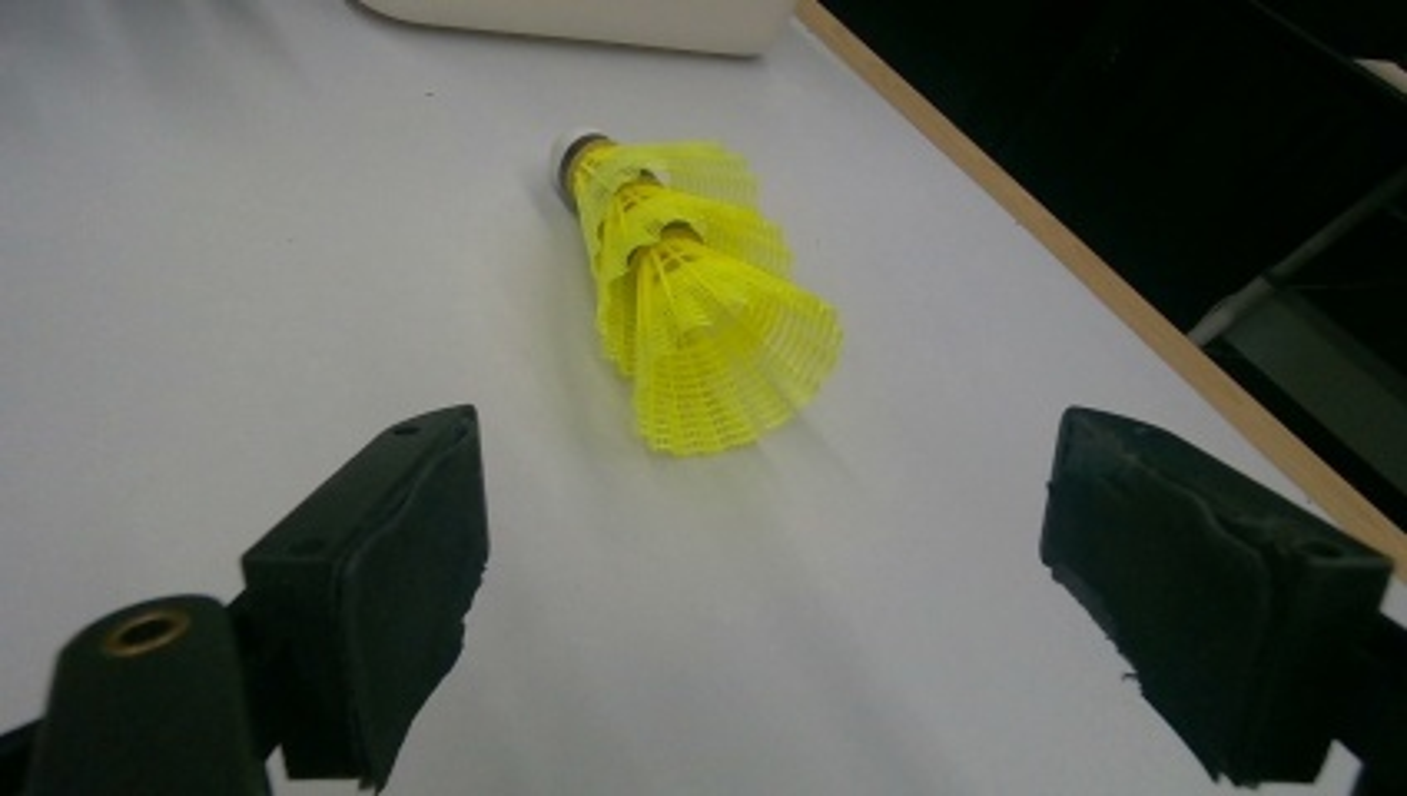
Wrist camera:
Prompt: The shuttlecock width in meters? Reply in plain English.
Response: Probably around 0.059 m.

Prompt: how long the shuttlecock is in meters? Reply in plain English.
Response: About 0.098 m, I think.

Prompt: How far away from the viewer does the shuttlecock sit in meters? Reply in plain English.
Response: It's 0.227 m away.

